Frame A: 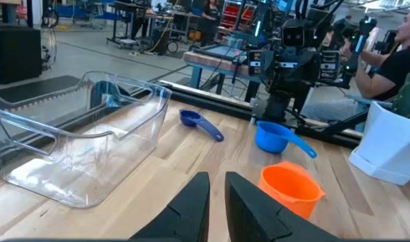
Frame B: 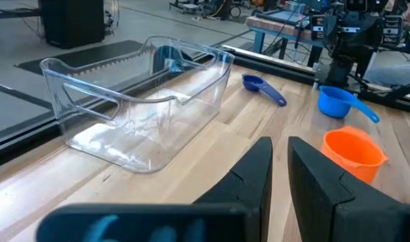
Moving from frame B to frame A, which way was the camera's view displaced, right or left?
right

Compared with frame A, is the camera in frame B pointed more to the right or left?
left

